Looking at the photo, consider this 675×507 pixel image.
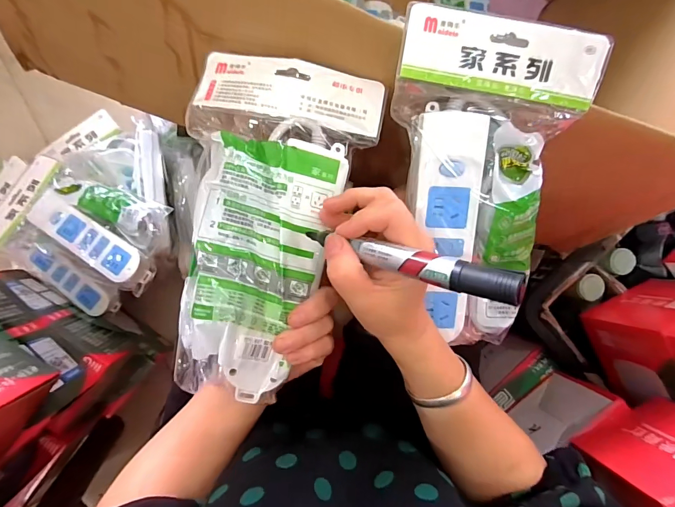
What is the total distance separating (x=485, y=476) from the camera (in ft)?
1.011

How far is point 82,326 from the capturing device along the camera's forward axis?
595 mm

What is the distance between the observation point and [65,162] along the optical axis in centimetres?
61.7

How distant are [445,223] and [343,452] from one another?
8.09 inches

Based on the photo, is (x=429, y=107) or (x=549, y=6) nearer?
(x=429, y=107)

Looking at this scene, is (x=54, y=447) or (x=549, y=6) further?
(x=549, y=6)

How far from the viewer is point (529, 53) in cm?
29.6

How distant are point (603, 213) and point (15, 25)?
64.0 centimetres

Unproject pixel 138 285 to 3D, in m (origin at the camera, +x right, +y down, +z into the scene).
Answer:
(-0.280, 0.046, 0.549)

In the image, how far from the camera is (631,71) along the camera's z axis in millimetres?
531

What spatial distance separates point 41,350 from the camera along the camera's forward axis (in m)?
0.484

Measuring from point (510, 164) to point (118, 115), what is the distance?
2.397 feet

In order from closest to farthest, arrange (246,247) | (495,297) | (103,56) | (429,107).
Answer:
(495,297) → (246,247) → (429,107) → (103,56)

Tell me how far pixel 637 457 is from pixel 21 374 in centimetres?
62.7

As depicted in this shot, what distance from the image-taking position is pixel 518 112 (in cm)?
31.4

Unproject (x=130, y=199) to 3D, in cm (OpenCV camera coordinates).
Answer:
(-30.1, -7.9, 56.8)

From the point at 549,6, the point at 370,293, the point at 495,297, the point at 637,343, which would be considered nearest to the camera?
the point at 495,297

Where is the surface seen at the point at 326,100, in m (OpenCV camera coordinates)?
(-0.009, -0.127, 0.323)

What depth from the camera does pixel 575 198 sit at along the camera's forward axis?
0.442 meters

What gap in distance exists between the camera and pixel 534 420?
1.778ft

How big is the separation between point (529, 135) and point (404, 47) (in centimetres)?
12.2

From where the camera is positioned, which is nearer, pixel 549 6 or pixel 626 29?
pixel 626 29

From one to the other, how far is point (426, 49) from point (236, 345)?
0.857 ft
